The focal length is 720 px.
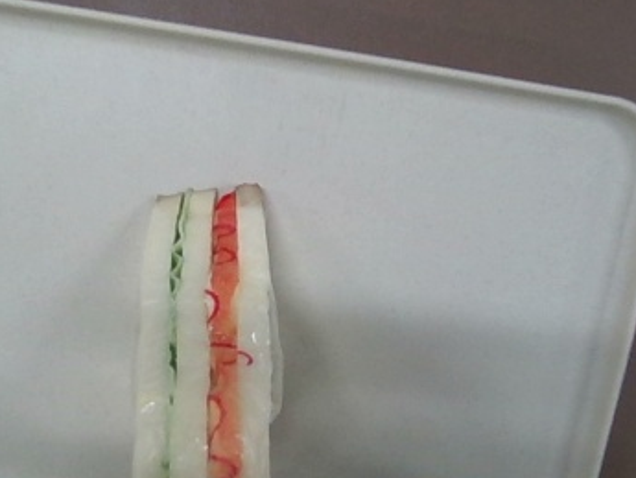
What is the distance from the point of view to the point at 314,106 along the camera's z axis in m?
0.314

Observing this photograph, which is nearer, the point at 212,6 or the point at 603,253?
the point at 212,6

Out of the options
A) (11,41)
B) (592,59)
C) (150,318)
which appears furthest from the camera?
(592,59)

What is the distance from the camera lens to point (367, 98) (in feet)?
1.036

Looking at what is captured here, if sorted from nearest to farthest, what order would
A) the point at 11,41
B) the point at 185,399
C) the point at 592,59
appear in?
the point at 185,399, the point at 11,41, the point at 592,59

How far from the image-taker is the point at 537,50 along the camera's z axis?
1.052ft

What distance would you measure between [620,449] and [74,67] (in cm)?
30.6

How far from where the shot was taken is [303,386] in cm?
32.6

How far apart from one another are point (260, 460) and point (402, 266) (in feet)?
0.394

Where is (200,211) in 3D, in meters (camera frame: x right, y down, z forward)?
(-0.050, -0.011, 0.302)

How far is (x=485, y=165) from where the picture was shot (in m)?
0.323

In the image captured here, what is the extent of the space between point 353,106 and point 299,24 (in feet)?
0.132

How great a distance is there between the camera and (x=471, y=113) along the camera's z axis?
320mm

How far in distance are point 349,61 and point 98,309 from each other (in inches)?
6.05

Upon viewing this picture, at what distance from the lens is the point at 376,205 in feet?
1.053

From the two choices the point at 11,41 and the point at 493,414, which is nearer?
the point at 11,41

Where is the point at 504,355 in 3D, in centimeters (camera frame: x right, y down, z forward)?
(8.7, 5.5, 33.2)

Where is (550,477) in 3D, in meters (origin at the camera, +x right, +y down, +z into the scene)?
(0.113, 0.116, 0.340)

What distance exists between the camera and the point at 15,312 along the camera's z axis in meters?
0.312

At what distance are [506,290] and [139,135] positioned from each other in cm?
17.7

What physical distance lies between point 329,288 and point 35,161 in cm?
13.9

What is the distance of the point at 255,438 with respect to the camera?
0.244m

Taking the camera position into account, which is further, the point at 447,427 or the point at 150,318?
the point at 447,427
